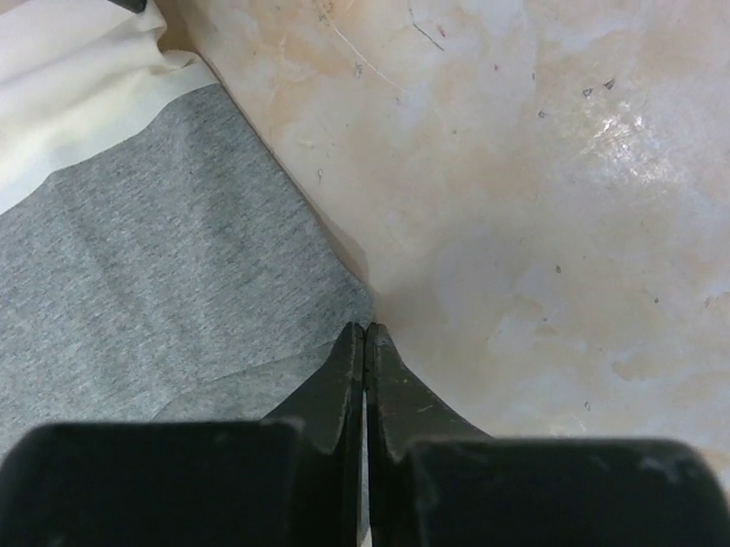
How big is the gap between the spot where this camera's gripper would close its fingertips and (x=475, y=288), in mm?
35

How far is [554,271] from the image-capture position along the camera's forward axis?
13.9 cm

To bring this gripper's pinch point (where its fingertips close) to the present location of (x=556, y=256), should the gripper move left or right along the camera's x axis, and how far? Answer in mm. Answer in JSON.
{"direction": "right", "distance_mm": 53}

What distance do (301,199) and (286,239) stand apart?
0.53 inches

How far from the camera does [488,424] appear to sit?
148 millimetres

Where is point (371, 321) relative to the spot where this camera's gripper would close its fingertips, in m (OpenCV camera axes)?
(0.002, -0.004, 0.004)

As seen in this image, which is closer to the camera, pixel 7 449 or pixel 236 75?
pixel 236 75

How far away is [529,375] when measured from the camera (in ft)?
0.471

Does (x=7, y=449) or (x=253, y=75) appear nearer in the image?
(x=253, y=75)

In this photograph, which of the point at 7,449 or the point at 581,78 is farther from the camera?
the point at 7,449

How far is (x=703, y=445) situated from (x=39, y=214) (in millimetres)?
225

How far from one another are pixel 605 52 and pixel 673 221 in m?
0.048

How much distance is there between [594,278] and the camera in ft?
0.446

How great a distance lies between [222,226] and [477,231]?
3.18 inches

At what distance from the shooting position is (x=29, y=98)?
16.8cm

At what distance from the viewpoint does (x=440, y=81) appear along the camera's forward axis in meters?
0.140

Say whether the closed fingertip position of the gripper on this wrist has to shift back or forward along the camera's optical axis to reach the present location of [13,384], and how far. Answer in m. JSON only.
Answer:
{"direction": "forward", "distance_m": 0.037}

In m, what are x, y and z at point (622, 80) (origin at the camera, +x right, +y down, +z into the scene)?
(0.068, -0.051, 0.129)

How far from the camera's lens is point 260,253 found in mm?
159

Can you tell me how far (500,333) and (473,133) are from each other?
58mm

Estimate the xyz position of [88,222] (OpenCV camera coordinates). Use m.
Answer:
(-0.097, -0.018, 0.171)

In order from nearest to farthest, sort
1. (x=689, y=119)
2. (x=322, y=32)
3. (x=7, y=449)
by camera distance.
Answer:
(x=689, y=119), (x=322, y=32), (x=7, y=449)

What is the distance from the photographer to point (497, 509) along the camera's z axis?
30 millimetres

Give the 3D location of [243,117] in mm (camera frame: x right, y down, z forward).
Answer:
(-39, -49, 156)

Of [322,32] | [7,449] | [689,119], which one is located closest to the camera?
[689,119]

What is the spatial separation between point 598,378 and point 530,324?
24 millimetres

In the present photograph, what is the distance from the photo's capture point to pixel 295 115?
0.500 ft
